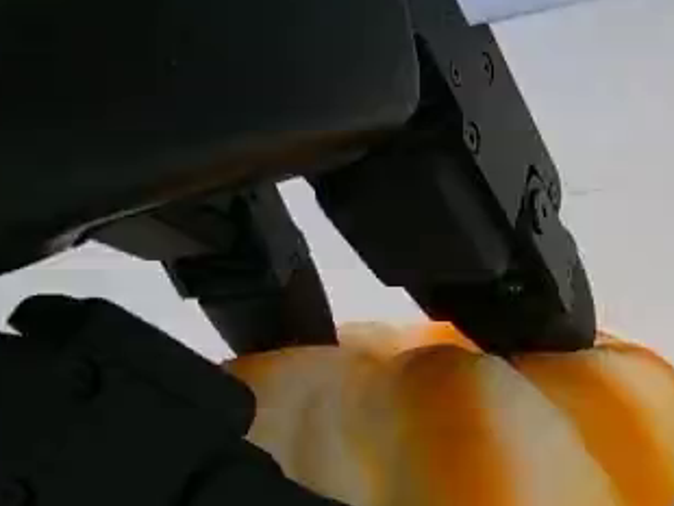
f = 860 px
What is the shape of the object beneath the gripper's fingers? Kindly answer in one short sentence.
It is rounded, with bulging ribs or lobes separated by grooves.
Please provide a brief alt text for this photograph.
Black robotic gripper touching a ribbed object
Is it the case that the point located at column 485, row 467 is closer to the camera than the surface at column 229, row 70? Return a boolean.
False
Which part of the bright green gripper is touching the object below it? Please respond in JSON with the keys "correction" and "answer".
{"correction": "The gripper is black, not bright green.", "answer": "The tips of its fingers appear to be touching the object."}
Check if the surface at column 570, row 90 is closer to camera than the surface at column 605, row 14. Return a boolean.
True
